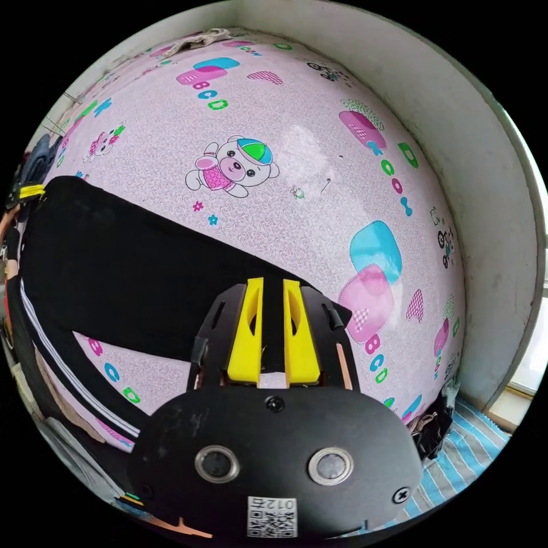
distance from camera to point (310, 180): 244 millimeters
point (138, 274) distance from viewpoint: 197 millimeters
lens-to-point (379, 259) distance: 278 millimeters
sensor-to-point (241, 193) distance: 226 millimeters
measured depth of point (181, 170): 203 millimeters
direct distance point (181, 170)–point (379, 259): 398 millimeters
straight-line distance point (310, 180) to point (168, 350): 375 millimeters
